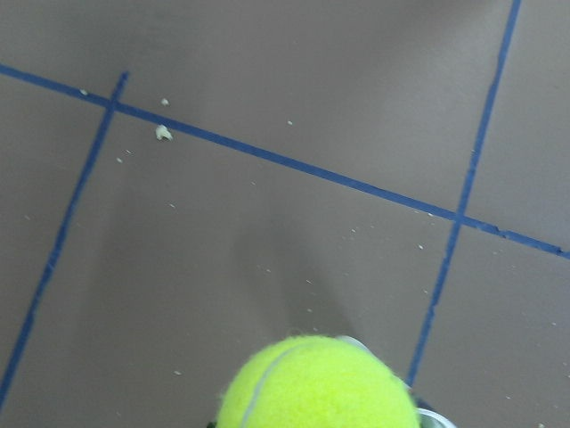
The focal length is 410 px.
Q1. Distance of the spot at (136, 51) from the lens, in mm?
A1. 450 millimeters.

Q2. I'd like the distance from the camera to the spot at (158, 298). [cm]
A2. Roughly 43.5 centimeters.

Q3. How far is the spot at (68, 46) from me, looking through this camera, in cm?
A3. It's roughly 44.4 centimeters from the lens.

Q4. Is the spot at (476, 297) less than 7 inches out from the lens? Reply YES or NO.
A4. NO

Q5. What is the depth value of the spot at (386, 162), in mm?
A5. 466 millimeters.

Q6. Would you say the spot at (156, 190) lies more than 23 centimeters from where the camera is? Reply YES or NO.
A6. YES

